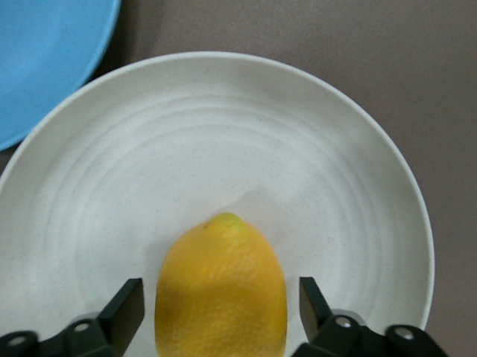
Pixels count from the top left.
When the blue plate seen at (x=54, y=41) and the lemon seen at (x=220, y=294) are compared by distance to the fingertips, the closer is the lemon.
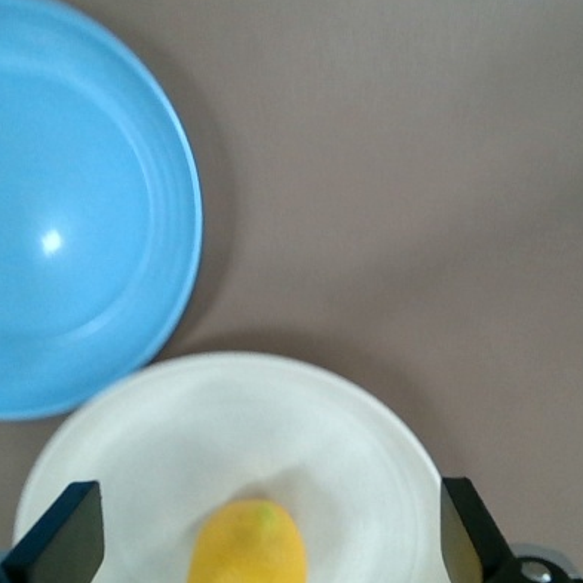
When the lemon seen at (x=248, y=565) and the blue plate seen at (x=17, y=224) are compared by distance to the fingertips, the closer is the lemon.
